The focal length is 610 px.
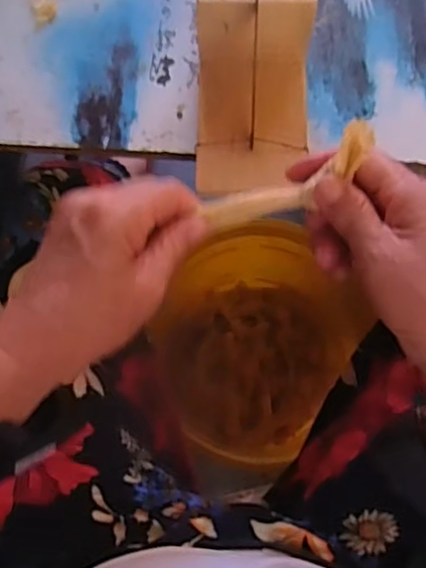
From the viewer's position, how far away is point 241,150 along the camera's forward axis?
15.78 inches

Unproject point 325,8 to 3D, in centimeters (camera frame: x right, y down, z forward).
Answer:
(8.4, -20.6, 44.4)

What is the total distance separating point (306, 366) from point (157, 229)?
57.9 cm

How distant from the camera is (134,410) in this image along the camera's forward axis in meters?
0.479

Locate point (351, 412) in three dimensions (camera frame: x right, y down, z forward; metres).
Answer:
(0.107, 0.099, 0.480)

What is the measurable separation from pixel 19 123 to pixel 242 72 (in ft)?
0.517

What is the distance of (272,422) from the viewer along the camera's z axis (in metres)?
0.802

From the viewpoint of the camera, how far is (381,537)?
1.345 ft

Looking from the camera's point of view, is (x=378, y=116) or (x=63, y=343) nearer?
(x=63, y=343)

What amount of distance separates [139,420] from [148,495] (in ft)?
0.181

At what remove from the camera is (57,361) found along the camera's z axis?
0.291 m

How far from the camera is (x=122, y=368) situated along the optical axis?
47.7cm

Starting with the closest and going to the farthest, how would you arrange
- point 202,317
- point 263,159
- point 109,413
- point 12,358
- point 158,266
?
point 12,358 < point 158,266 < point 263,159 < point 109,413 < point 202,317

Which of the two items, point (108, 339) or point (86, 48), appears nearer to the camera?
point (108, 339)

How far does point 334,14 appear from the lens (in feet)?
1.454

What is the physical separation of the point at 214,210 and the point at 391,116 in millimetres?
167

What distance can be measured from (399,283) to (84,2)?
31.7 centimetres

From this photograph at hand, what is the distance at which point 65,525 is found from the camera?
1.397ft

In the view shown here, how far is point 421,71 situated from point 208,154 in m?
0.170

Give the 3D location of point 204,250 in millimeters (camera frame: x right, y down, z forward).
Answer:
(-11, -40, 718)

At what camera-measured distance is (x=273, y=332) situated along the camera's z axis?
0.849 meters

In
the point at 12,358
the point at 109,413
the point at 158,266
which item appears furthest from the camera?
the point at 109,413

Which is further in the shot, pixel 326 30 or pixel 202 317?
pixel 202 317
